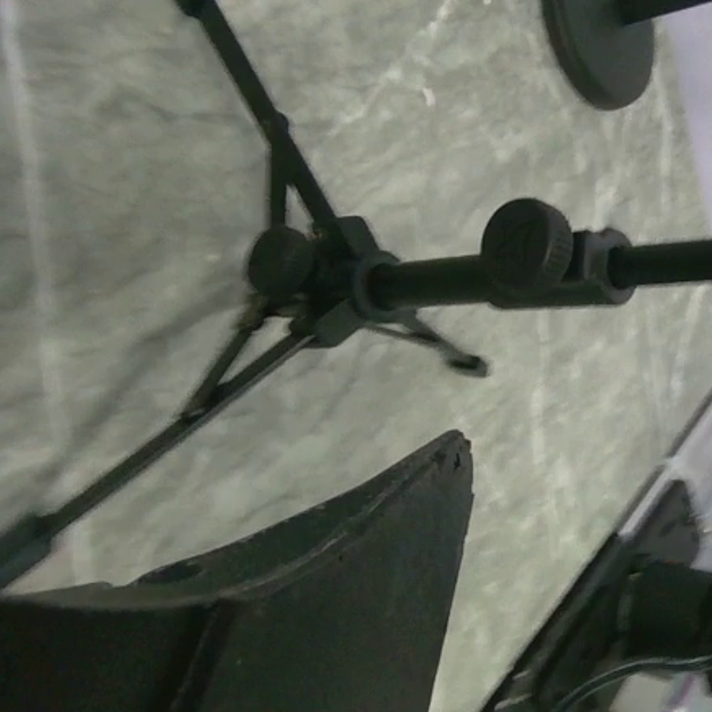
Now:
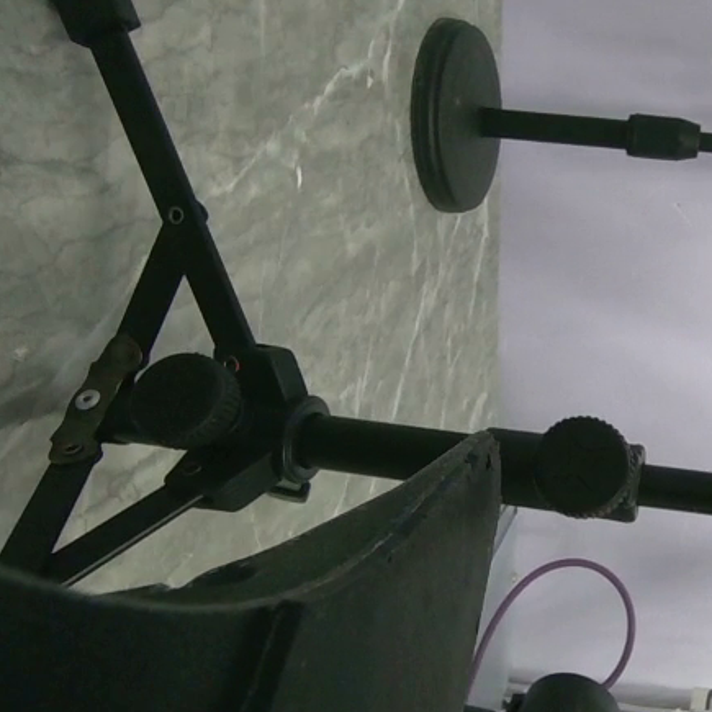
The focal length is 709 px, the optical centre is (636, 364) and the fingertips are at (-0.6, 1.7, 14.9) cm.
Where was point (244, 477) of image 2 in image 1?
[330, 319]
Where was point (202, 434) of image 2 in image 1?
[281, 284]
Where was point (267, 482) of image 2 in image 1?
[354, 322]
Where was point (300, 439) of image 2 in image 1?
[370, 286]
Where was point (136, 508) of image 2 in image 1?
[271, 352]
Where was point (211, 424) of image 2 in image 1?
[287, 275]
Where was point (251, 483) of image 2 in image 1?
[340, 324]
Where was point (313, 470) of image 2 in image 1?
[402, 310]
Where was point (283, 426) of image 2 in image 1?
[353, 276]
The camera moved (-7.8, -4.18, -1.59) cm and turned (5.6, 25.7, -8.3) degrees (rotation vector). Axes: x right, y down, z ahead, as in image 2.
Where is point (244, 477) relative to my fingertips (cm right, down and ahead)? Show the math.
In image 1: (330, 319)
Lens distortion: small
With the camera's turn undone = (330, 319) rotated by (-5.6, -25.7, 8.3) degrees = (-165, 295)
Disparity in x = -165 - 244 = -409 px
Pixels from centre = -165 - 636 = -801 px
Depth = (focal length * move right - pixels from centre * move ahead) / disparity = (709 * (-7.8) - (-801) * (-1.59)) / (-409) = (-5530.2 - 1273.59) / (-409) = -6803.79 / (-409) = 16.6 cm
Right of the camera = (x - centre x) * depth / focal length = (244 - 636) * 16.6 / 709 = -9.2 cm
Down from the camera = (y - centre y) * depth / focal length = (477 - 364) * 16.6 / 709 = 2.6 cm
From the fingertips = (right, down, depth) - fingertips = (-9.2, 2.6, 16.6) - (-0.6, 1.7, 14.9) = (-8.6, 0.9, 1.7) cm
Is that point where the fingertips would close? no
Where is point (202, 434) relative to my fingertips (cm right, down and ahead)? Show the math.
In image 1: (281, 284)
Lens distortion: small
With the camera's turn undone = (281, 284) rotated by (-5.6, -25.7, 8.3) degrees = (-249, 232)
Disparity in x = -249 - 202 = -451 px
Pixels from centre = -249 - 636 = -885 px
Depth = (focal length * move right - pixels from centre * move ahead) / disparity = (709 * (-7.8) - (-885) * (-1.59)) / (-451) = (-5530.2 - 1407.15) / (-451) = -6937.35 / (-451) = 15.4 cm
Right of the camera = (x - centre x) * depth / focal length = (202 - 636) * 15.4 / 709 = -9.4 cm
Down from the camera = (y - centre y) * depth / focal length = (434 - 364) * 15.4 / 709 = 1.5 cm
From the fingertips = (right, down, depth) - fingertips = (-9.4, 1.5, 15.4) - (-0.6, 1.7, 14.9) = (-8.8, -0.2, 0.5) cm
Is that point where the fingertips would close? no
